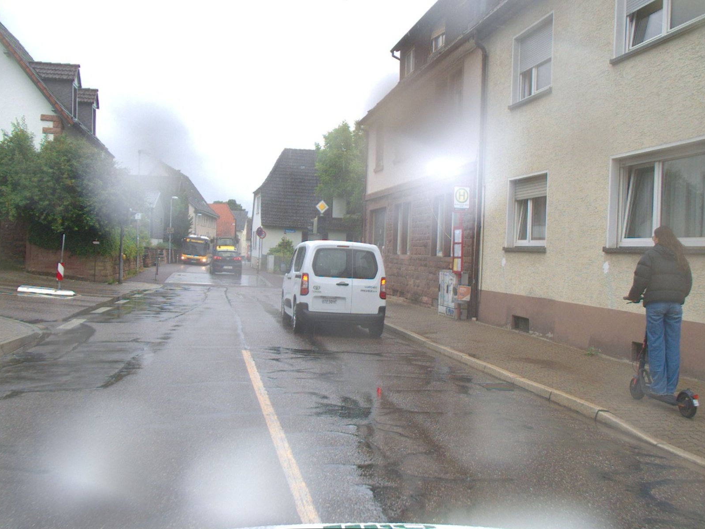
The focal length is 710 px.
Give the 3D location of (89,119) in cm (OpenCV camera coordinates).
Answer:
(-1330, -701, 3576)

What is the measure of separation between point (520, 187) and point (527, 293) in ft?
7.38

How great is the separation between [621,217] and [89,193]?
67.9ft

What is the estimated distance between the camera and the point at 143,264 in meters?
43.7

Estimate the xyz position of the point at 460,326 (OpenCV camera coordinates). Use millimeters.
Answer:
(2362, 1288, 15628)

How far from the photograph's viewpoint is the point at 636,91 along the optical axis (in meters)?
10.9

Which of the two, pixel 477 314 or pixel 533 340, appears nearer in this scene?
pixel 533 340

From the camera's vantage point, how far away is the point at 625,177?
11.1 meters

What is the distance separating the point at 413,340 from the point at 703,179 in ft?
19.7

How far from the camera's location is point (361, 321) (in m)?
13.7

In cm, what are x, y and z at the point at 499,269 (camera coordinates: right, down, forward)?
(323, 9, 1577)

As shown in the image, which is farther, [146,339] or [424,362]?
[146,339]

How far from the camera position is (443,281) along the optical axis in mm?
18193

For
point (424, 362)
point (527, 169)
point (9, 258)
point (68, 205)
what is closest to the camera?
point (424, 362)

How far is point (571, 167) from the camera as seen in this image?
1265cm

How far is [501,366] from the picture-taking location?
1014cm

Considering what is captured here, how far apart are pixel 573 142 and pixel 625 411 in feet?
21.4

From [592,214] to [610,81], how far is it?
208 centimetres

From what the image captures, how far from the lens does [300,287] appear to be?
45.1 feet

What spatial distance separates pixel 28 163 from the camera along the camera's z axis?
85.5 ft

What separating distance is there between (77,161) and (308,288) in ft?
56.0

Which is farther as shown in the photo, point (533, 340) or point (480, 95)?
point (480, 95)

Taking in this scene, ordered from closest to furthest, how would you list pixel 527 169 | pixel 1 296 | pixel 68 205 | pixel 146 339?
pixel 146 339 → pixel 527 169 → pixel 1 296 → pixel 68 205
